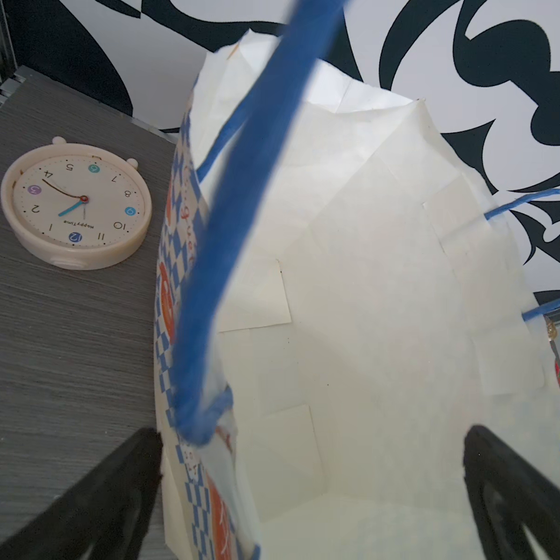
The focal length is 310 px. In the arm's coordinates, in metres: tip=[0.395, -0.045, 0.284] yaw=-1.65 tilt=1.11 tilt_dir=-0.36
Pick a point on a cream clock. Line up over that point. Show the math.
Cream clock: at (75, 195)
Going straight down, the gripper lands at: (166, 472)
Gap right in the image ≈ -0.144 m
Gap up in the image ≈ 0.225 m
Image right, in the arm's axes = (cos(yaw), sin(yaw)) = (cos(-1.65), sin(-1.65)) = (-0.079, -0.997)
Image up, in the arm's axes = (-sin(yaw), cos(yaw)) = (0.997, -0.079)
Move = gap right × image right + gap up × image up = -0.144 × (-0.079, -0.997) + 0.225 × (0.997, -0.079) = (0.236, 0.126) m
New position = tip + move = (0.395, -0.045) + (0.236, 0.126) = (0.631, 0.081) m
Distance to move = √(0.236² + 0.126²) = 0.268 m
Already lined up (within 0.02 m)? 0.268 ≥ 0.02, so no
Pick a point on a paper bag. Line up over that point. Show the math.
Paper bag: at (361, 240)
Going straight down, the gripper lands at: (166, 472)
Gap right in the image ≈ 0.107 m
Gap up in the image ≈ 0.169 m
Image right, in the arm's axes = (cos(yaw), sin(yaw)) = (cos(-1.65), sin(-1.65)) = (-0.079, -0.997)
Image up, in the arm's axes = (-sin(yaw), cos(yaw)) = (0.997, -0.079)
Move = gap right × image right + gap up × image up = 0.107 × (-0.079, -0.997) + 0.169 × (0.997, -0.079) = (0.160, -0.120) m
New position = tip + move = (0.395, -0.045) + (0.160, -0.120) = (0.555, -0.165) m
Distance to move = √(0.160² + (-0.120)²) = 0.200 m
Already lined up (within 0.02 m)? 0.200 ≥ 0.02, so no
